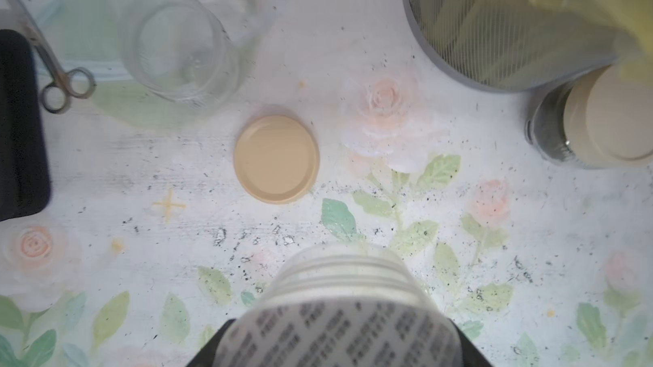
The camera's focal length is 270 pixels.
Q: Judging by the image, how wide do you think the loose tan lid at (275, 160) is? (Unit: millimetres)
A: ~82 mm
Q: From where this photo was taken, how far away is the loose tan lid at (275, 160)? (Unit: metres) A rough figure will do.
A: ~0.26 m
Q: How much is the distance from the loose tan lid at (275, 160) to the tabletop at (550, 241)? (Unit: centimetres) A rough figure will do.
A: ~30 cm
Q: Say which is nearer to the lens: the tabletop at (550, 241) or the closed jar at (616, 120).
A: the closed jar
